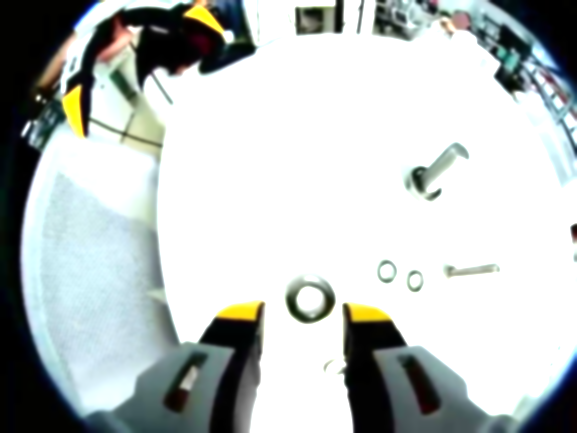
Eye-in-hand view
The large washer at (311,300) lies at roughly 13.1 centimetres from the camera.
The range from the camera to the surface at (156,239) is 15.9 centimetres.
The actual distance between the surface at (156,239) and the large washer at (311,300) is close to 16.1 centimetres.
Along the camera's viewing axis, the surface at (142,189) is 17.0 centimetres out.
